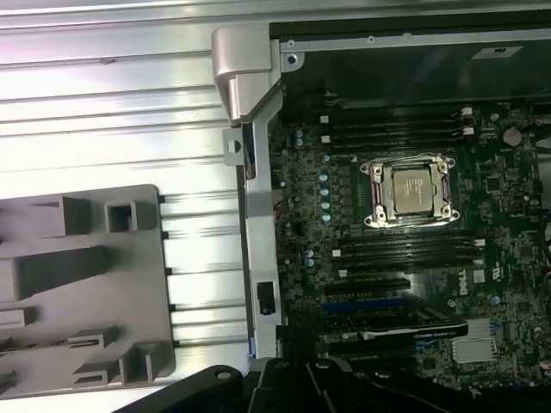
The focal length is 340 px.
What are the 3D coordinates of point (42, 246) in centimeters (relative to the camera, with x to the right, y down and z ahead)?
(-24.7, 3.7, 36.0)

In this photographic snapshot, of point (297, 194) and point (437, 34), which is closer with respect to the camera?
point (437, 34)

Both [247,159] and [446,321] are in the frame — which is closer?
[247,159]

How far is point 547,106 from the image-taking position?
36.7 cm

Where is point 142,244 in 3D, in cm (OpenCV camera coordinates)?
(-14.1, 3.6, 36.5)

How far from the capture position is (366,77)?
0.894ft

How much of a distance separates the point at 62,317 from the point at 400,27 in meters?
0.409

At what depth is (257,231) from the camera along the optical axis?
20.5 centimetres

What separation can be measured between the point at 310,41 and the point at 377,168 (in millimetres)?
178

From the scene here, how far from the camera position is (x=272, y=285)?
20.5 cm

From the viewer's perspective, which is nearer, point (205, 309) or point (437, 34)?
point (437, 34)

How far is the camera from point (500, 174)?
36.2 centimetres

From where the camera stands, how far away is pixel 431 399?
0.323 ft

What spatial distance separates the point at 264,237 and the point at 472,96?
0.290 meters

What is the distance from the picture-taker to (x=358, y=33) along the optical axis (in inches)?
8.27

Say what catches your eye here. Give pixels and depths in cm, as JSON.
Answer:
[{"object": "square silver chip", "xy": [408, 187], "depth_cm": 35.3}]

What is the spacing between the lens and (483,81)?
0.999 feet

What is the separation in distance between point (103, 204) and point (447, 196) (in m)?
0.365
